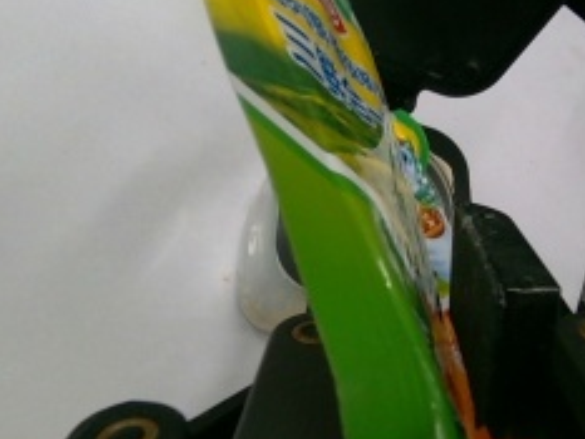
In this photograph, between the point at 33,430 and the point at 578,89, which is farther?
the point at 578,89

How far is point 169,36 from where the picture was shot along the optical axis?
301 mm

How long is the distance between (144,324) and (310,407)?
18.6 centimetres

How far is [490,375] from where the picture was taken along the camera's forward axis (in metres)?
0.08

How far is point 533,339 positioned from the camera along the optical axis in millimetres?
75

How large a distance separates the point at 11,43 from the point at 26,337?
138 millimetres

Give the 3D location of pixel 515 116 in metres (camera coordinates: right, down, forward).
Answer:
(0.153, -0.071, 0.359)

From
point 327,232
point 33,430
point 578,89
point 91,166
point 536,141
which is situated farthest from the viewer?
point 578,89

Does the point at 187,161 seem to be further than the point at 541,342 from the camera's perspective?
Yes

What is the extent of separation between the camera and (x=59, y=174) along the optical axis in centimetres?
25.3

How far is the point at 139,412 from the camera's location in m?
0.07

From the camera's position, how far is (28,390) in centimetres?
21.5

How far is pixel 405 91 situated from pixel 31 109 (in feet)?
0.54

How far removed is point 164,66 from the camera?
11.49 inches

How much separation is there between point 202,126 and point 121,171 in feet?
0.15

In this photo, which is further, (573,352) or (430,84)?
(430,84)

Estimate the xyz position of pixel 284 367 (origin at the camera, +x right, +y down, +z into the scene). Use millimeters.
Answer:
(-1, 19, 70)

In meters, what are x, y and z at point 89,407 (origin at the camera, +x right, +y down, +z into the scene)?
(-0.077, 0.072, 0.218)

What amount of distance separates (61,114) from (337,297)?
0.772ft

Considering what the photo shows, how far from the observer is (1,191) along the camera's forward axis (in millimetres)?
242

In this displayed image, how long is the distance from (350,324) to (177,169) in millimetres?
219

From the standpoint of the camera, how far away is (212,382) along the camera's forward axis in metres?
0.23

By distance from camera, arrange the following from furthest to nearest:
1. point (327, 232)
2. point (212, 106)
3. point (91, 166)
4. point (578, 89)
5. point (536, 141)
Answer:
point (578, 89)
point (536, 141)
point (212, 106)
point (91, 166)
point (327, 232)
